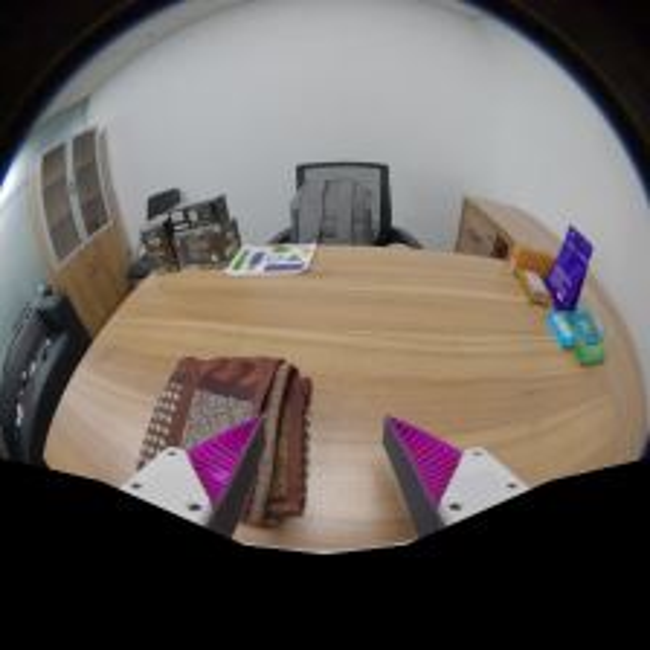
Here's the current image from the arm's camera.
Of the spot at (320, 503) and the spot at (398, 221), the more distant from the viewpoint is the spot at (398, 221).
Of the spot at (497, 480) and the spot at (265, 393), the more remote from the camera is the spot at (265, 393).
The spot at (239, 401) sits 24.9 centimeters from the camera.
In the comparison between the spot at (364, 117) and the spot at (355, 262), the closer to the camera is the spot at (355, 262).
